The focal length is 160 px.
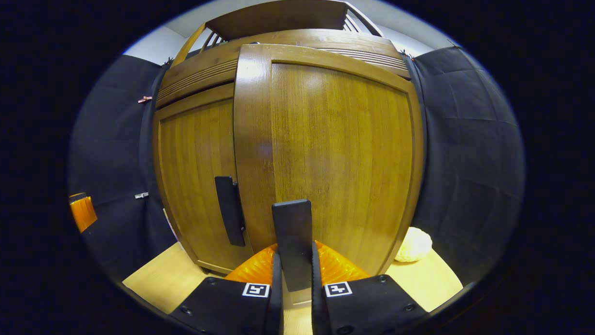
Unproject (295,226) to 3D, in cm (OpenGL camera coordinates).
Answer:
(-0.2, -4.8, -10.5)

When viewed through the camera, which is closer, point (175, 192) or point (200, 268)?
point (175, 192)

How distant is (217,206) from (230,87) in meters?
0.246

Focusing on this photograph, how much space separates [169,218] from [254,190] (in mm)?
349

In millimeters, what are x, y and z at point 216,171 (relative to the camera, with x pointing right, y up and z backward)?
(-141, -7, -244)

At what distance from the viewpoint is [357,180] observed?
0.156m

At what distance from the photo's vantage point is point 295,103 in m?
0.126

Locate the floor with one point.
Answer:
[169, 281]

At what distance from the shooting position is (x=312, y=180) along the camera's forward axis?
144 millimetres

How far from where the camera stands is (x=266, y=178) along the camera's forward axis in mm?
126

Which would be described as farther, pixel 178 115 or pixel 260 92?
pixel 178 115

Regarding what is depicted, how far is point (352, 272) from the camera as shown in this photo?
0.072m

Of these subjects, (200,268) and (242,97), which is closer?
(242,97)

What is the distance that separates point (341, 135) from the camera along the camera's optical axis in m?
0.141

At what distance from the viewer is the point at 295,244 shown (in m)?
0.106

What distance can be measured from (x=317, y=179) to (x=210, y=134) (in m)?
0.205

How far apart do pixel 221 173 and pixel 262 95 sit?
0.184m

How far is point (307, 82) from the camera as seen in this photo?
0.407ft
